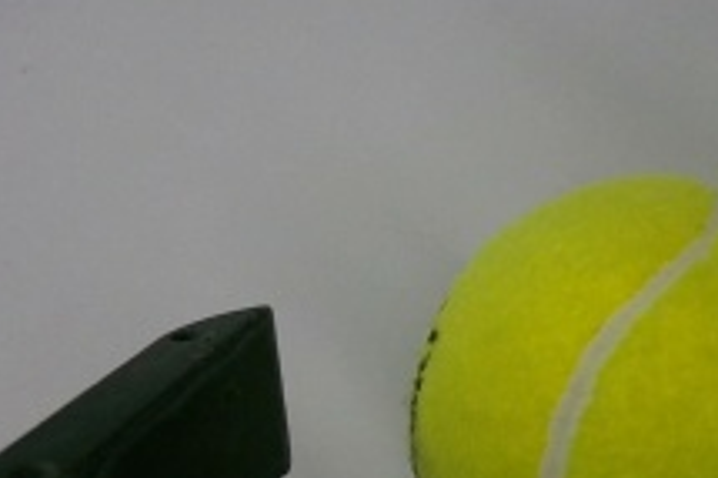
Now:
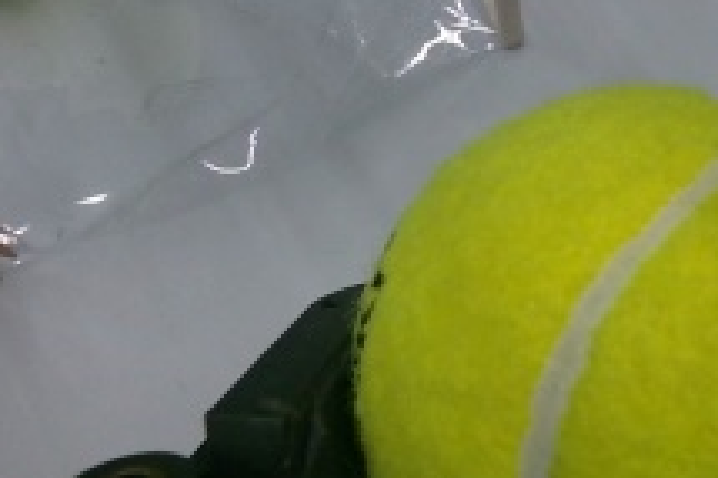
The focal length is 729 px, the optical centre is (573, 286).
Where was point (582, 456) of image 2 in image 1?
moved
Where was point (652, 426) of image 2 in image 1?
moved
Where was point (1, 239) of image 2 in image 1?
out of view
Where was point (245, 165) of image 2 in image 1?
out of view
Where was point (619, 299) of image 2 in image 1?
moved
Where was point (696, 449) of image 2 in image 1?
moved
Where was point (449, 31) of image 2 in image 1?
out of view
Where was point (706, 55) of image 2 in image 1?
out of view
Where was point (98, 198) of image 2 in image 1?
out of view
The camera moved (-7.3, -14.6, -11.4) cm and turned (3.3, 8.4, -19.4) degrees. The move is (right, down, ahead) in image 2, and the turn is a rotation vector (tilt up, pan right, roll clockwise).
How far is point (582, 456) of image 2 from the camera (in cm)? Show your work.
Match in image 1: it moved, so can't triangulate
Depth ≈ 5.7 cm
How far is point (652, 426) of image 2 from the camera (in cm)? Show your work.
Match in image 1: it moved, so can't triangulate
Depth ≈ 5.7 cm
